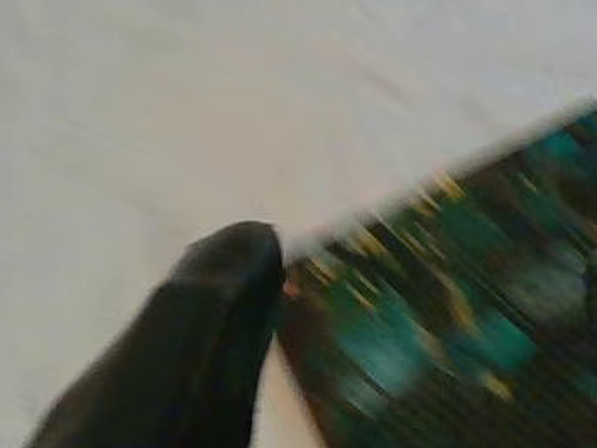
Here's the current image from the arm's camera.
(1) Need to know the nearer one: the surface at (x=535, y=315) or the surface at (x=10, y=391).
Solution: the surface at (x=535, y=315)
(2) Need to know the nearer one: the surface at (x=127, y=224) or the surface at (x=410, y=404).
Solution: the surface at (x=410, y=404)
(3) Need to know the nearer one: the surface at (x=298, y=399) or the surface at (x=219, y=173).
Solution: the surface at (x=298, y=399)
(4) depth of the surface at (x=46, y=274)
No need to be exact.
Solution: 306 mm
